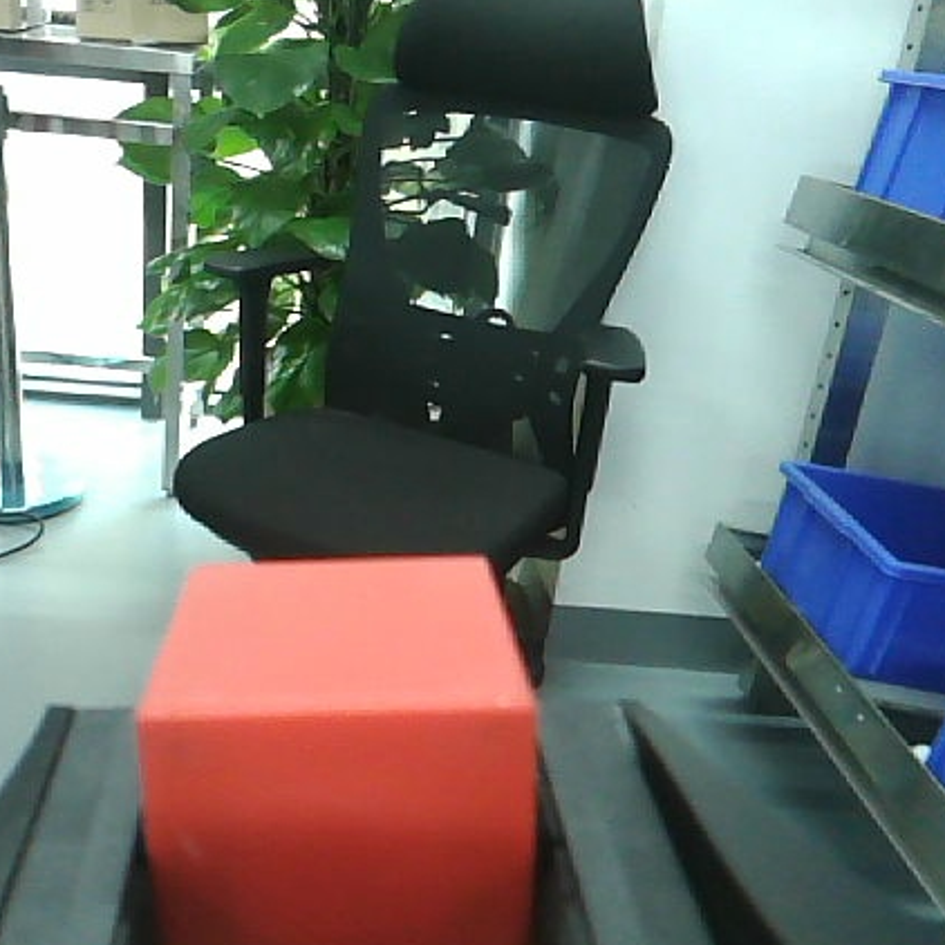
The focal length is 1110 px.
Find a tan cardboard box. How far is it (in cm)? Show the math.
Location: (119, 7)
Edge pixels: (79, 6), (182, 10)
Apparent span = √((182 - 79)² + (10 - 6)²) = 103 px
True span ≈ 19.7 cm
Depth = focal length · true span / apparent span = 1110 · 19.7 / 103 = 212.3 cm
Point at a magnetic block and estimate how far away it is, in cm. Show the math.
Location: (339, 708)
Edge pixels: (145, 799), (535, 791)
Apparent span = √((535 - 145)² + (799 - 791)²) = 390 px
True span ≈ 3.0 cm
Depth = focal length · true span / apparent span = 1110 · 3.0 / 390 = 8.5 cm
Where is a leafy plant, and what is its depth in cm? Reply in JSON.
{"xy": [298, 52], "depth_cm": 193.0}
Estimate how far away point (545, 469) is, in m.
1.682
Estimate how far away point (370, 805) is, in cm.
8.6
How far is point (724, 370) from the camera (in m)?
1.807
